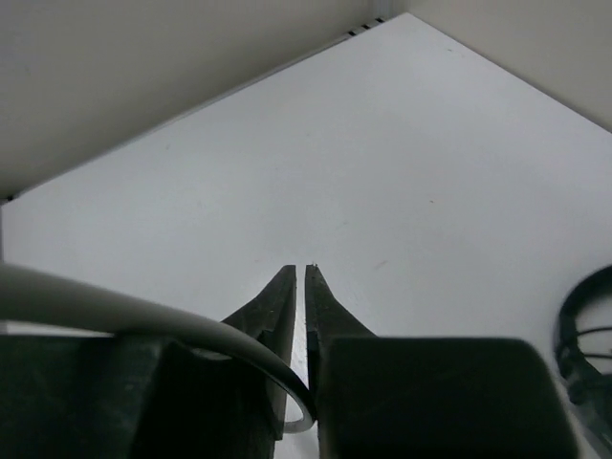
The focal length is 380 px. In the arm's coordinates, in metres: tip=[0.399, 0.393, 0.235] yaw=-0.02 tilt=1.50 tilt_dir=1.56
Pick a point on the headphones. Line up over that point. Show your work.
Headphones: at (589, 387)
Going straight down, the gripper lands at: (342, 394)
Gap right in the picture ~ 0.043 m
Gap up in the picture ~ -0.064 m
Picture right, in the arm's axes = (cos(yaw), sin(yaw)) = (cos(-0.02), sin(-0.02)) = (1.000, -0.020)
Picture up, in the arm's axes = (-sin(yaw), cos(yaw)) = (0.020, 1.000)
Move = gap right * picture right + gap up * picture up = 0.043 * (1.000, -0.020) + (-0.064) * (0.020, 1.000) = (0.042, -0.065) m
Target = tip + move = (0.399, 0.393) + (0.042, -0.065) = (0.441, 0.328) m
Length of the move = sqrt(0.042**2 + (-0.065)**2) = 0.077 m
Lined up before moving (within 0.02 m)? 0.077 >= 0.02, so no
